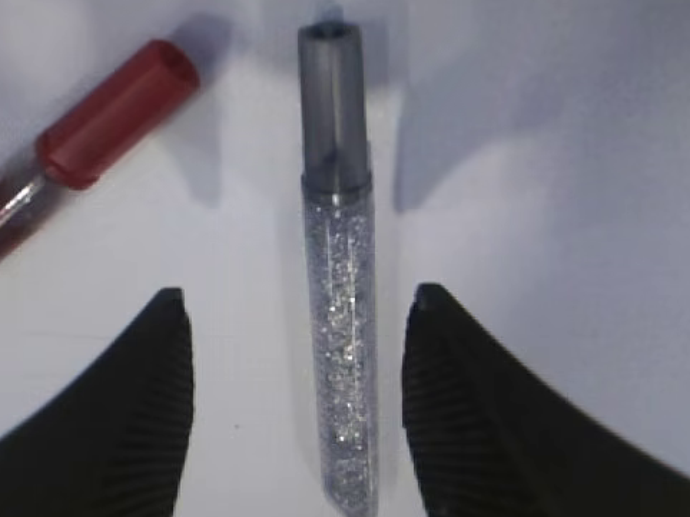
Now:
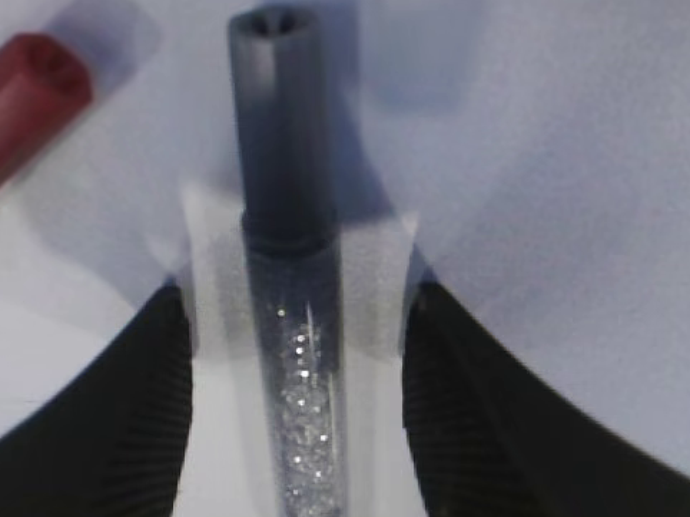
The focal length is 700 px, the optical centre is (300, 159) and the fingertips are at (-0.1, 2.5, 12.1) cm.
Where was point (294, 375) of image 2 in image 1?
[337, 303]
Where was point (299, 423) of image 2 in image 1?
[341, 344]
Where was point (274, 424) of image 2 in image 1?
[319, 348]
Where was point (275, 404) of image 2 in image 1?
[321, 329]
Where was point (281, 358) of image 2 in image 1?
[328, 289]
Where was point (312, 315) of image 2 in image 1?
[353, 251]
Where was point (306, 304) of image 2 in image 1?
[348, 242]
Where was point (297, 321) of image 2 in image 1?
[340, 257]
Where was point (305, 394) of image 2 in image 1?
[346, 319]
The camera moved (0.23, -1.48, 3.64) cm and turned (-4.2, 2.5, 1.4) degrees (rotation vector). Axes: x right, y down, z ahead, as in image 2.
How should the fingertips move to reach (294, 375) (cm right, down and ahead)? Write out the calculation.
Match in image 1: (337, 303)
Lens distortion: small
Without the rotation = (337, 303) rotated by (4.2, -2.5, -1.4) degrees = (309, 249)
Shift in y = 249 - 375 = -126 px
Pixels from centre = 249 - 159 = 90 px
Depth = (focal length * move down - pixels from centre * move ahead) / shift = (700 * (-1.48) - 90 * 3.64) / (-126) = (-1036 - 327.6) / (-126) = -1363.6 / (-126) = 10.8 cm
Right of the camera = (x - centre x) * depth / focal length = (294 - 300) * 10.8 / 700 = -0.1 cm
Down from the camera = (y - centre y) * depth / focal length = (375 - 159) * 10.8 / 700 = 3.3 cm
Offset = (right, down, depth) - fingertips = (-0.1, 3.3, 10.8) - (-0.1, 2.5, 12.1) = (0.0, 0.8, -1.3) cm
Would the fingertips close on that exact spot? yes
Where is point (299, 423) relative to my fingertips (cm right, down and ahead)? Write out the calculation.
Match in image 1: (341, 344)
Lens distortion: small
Without the rotation = (341, 344) rotated by (4.2, -2.5, -1.4) degrees = (314, 289)
Shift in y = 289 - 423 = -134 px
Pixels from centre = 289 - 159 = 130 px
Depth = (focal length * move down - pixels from centre * move ahead) / shift = (700 * (-1.48) - 130 * 3.64) / (-134) = (-1036 - 473.2) / (-134) = -1509.2 / (-134) = 11.3 cm
Right of the camera = (x - centre x) * depth / focal length = (299 - 300) * 11.3 / 700 = 0.0 cm
Down from the camera = (y - centre y) * depth / focal length = (423 - 159) * 11.3 / 700 = 4.3 cm
Offset = (right, down, depth) - fingertips = (0.0, 4.3, 11.3) - (-0.1, 2.5, 12.1) = (0.1, 1.8, -0.8) cm
Would the fingertips close on that exact spot? maybe
